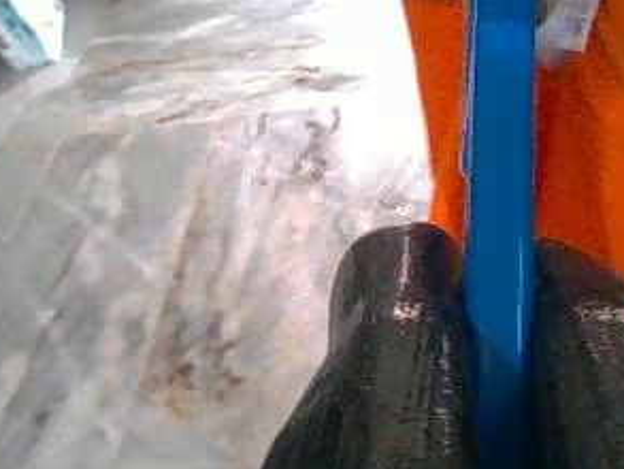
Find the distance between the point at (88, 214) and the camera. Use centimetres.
About 143.4 cm.
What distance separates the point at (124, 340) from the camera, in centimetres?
Somewhere near 120.0 cm.
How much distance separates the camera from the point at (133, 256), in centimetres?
Close to 133.2 cm.
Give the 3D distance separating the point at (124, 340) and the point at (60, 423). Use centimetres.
~13.9 cm
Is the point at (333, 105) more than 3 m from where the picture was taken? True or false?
False.
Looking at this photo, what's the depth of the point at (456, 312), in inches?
It's 3.0 in away.
